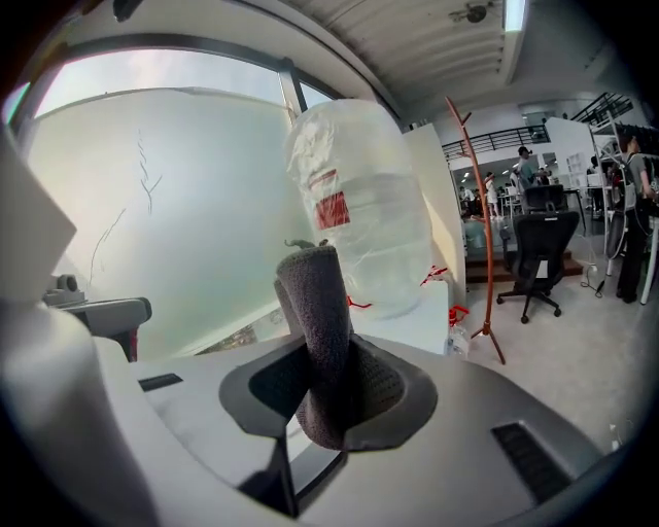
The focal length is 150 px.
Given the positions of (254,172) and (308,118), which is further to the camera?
(254,172)

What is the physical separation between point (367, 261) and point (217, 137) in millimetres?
925

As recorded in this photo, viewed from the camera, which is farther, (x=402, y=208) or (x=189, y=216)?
(x=189, y=216)

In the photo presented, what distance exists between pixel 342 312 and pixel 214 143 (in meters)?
0.949

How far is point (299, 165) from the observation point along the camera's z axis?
32.2 cm

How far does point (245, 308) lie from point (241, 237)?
325 millimetres

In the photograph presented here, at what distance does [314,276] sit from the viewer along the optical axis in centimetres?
9.3

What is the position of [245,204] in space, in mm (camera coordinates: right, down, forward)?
(-410, -268, 675)

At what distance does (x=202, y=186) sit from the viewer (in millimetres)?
531

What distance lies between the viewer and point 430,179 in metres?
1.217

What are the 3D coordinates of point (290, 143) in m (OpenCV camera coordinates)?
(-0.094, -0.276, 0.314)

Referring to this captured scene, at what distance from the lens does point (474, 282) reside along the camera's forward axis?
1.663 meters

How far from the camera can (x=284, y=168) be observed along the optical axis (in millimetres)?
840

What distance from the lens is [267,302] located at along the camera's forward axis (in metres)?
0.718

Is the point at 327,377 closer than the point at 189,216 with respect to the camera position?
Yes

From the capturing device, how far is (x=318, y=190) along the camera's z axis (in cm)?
29.4

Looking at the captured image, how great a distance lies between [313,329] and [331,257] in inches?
1.77

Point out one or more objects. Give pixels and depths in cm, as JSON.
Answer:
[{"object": "bottle", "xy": [355, 212], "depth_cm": 26.5}, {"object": "cloth", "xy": [318, 334], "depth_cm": 8.8}]
